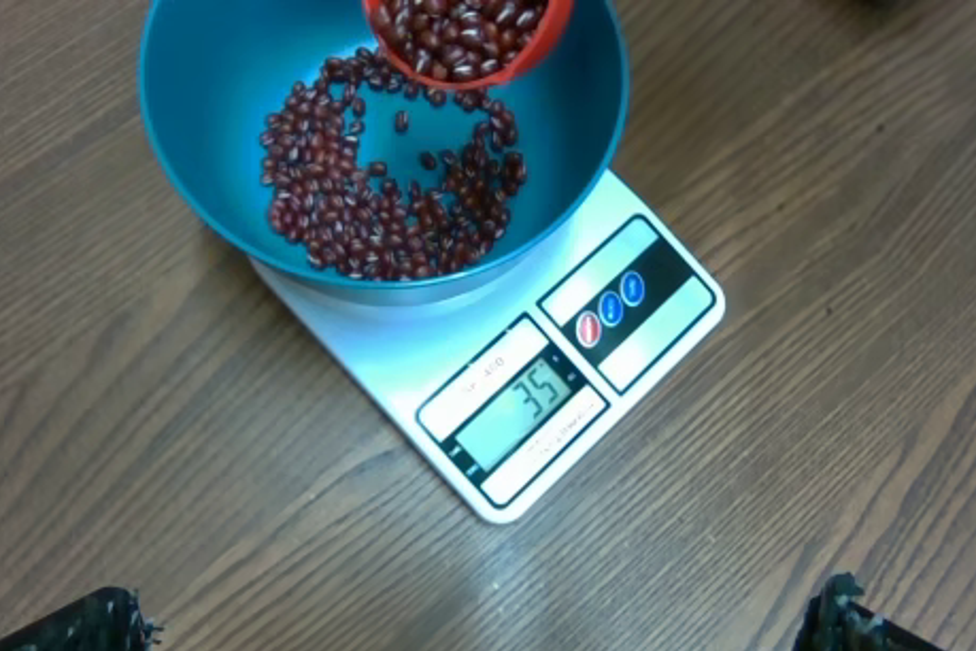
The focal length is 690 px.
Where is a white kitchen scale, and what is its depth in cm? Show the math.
Location: (507, 371)
Edges: (376, 401), (620, 179)
Size in the image = sqrt((620 - 376)^2 + (401 - 179)^2) = 330 px
Actual size ≈ 15.2 cm
Distance = focal length * actual size / size in the image = 690 * 15.2 / 330 = 31.8 cm
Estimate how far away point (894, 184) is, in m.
0.357
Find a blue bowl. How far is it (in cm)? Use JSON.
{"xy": [228, 49], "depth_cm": 27.0}
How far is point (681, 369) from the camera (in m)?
0.324
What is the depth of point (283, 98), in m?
0.294
